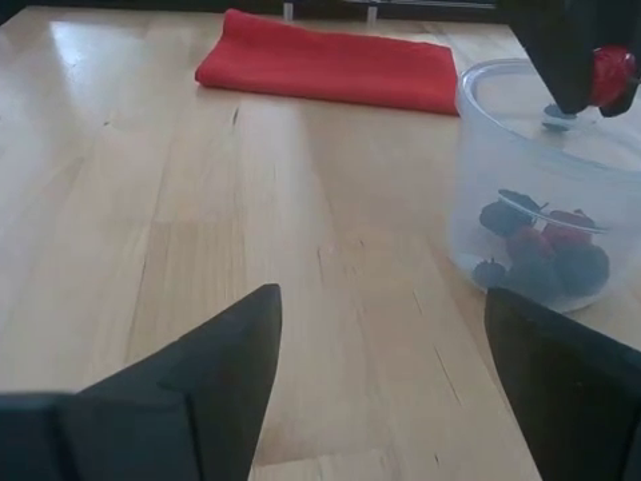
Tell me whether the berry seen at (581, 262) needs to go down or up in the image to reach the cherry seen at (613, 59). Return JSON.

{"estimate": "up"}

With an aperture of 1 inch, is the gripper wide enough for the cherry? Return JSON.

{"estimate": true}

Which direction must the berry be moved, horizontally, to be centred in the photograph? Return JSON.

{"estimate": "left"}

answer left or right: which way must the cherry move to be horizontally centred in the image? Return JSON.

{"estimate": "left"}

